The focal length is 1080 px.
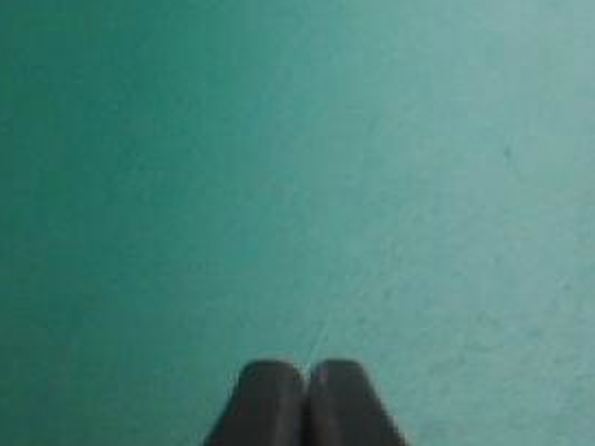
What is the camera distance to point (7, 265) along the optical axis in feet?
1.347

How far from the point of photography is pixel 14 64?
17.74 inches

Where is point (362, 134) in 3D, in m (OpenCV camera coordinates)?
(0.024, -0.034, 0.408)

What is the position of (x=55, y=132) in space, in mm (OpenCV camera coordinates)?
(-97, -37, 433)

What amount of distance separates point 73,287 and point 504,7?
19.8cm

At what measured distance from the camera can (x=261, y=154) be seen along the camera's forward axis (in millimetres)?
412

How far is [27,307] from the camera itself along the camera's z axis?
1.318 feet

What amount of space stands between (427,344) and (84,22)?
203 millimetres

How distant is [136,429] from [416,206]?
12.5 centimetres

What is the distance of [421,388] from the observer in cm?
36.3

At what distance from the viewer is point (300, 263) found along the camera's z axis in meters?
0.390

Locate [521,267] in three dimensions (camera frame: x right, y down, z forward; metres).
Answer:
(0.077, 0.015, 0.375)

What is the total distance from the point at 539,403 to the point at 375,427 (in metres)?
0.264

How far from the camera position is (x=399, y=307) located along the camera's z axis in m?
0.376

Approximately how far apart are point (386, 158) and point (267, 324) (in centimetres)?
7.6

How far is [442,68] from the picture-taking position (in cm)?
41.5

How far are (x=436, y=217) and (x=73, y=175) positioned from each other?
0.143 meters

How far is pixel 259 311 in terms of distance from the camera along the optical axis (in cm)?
38.5
